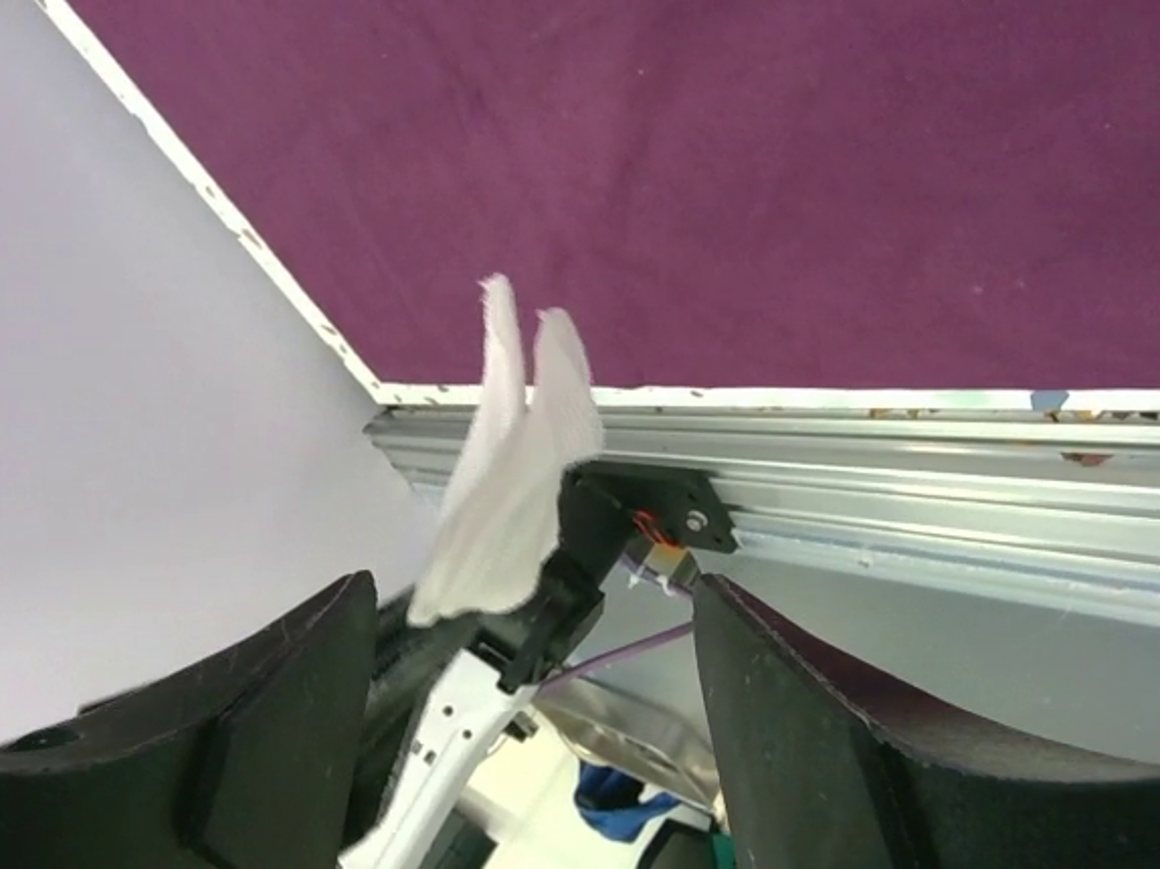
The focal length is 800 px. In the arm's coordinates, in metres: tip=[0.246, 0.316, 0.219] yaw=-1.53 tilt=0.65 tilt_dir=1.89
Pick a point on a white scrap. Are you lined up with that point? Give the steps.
White scrap: pixel (510, 475)
Going straight down, the gripper lands at: (948, 70)
Error right in the picture ≈ -0.014 m
Error up in the picture ≈ 0.013 m (as if seen from straight overhead; perspective puts the point's pixel below the landing spot)
Picture right, in the arm's axes = (cos(yaw), sin(yaw)) = (cos(-1.53), sin(-1.53)) = (0.041, -0.999)
Picture up, in the arm's axes = (-sin(yaw), cos(yaw)) = (0.999, 0.041)
Move = error right · picture right + error up · picture up = -0.014 · (0.041, -0.999) + 0.013 · (0.999, 0.041) = (0.012, 0.015) m
New position = tip + move = (0.246, 0.316) + (0.012, 0.015) = (0.258, 0.331) m
Length of the move = √(0.012² + 0.015²) = 0.019 m
Lined up (within 0.02 m)? 0.019 < 0.02, so yes
